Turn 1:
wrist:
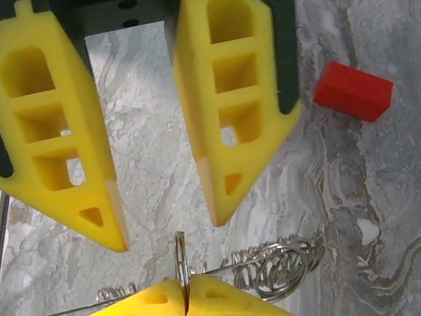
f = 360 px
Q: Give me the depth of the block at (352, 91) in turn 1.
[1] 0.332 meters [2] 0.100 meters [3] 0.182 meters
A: 1
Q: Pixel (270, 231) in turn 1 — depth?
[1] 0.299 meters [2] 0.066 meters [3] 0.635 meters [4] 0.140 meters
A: 1
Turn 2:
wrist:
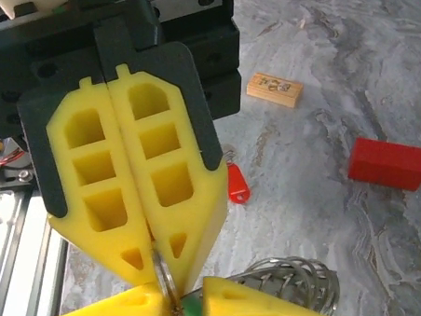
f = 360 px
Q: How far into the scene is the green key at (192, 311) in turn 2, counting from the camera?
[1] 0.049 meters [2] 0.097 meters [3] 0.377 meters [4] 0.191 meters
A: 2
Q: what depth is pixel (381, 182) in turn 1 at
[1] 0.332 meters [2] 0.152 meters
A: 1
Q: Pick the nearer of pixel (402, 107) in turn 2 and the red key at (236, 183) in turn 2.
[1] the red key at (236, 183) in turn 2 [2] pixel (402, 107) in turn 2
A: 1
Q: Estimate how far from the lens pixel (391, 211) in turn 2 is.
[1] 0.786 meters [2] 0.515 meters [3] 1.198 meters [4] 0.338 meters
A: 4
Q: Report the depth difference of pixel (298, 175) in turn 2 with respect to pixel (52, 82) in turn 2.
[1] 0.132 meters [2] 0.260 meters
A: 2
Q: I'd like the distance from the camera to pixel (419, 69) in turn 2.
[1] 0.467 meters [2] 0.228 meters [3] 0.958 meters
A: 1
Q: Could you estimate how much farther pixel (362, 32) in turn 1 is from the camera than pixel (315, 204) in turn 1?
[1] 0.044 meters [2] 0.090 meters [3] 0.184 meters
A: 2
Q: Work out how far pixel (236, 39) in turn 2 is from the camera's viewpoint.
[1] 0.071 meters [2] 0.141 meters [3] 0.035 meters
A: 2
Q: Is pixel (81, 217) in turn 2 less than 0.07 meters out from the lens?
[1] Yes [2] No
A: 2
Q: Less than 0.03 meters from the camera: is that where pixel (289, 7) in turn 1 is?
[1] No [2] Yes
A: 1
